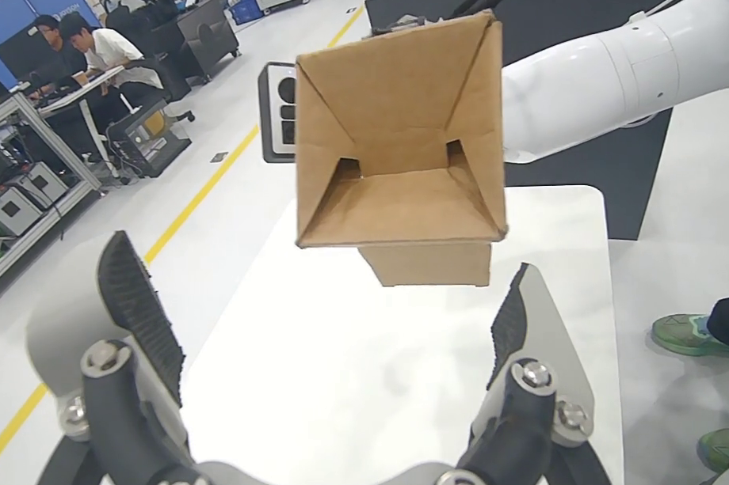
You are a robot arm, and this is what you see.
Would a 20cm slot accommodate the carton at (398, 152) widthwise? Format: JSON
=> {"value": true}
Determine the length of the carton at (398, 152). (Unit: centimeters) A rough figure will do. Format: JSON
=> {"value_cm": 12}
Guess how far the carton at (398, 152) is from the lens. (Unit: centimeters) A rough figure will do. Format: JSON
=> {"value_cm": 16}
